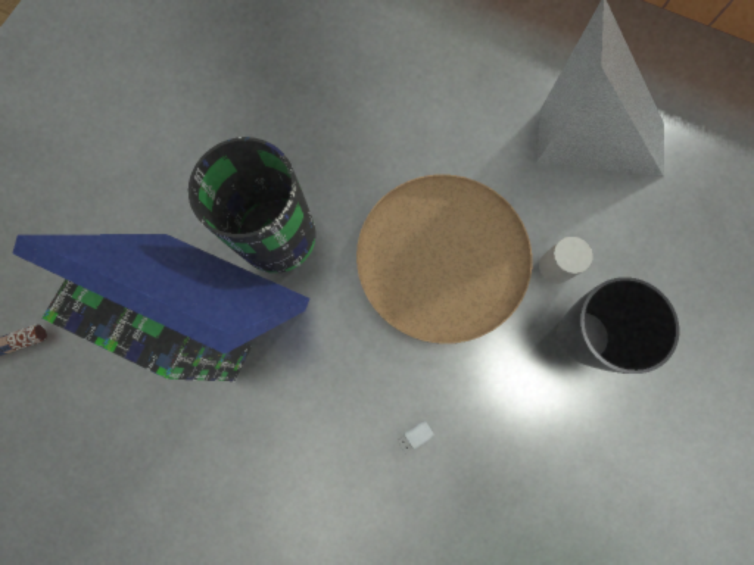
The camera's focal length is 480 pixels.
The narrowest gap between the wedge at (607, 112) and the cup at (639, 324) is 15 centimetres.
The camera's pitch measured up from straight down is 12°.
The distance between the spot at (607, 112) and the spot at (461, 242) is 18 centimetres.
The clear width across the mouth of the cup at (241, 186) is 8 centimetres.
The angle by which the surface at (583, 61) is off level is 90°.
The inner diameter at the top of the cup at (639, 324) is 7 centimetres.
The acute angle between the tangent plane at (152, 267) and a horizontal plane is 70°.
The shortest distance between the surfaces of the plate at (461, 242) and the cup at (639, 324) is 4 centimetres.
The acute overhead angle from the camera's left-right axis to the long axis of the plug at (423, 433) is 33°.
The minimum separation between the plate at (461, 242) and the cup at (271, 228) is 5 centimetres.
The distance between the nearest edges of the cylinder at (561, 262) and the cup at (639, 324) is 2 centimetres.
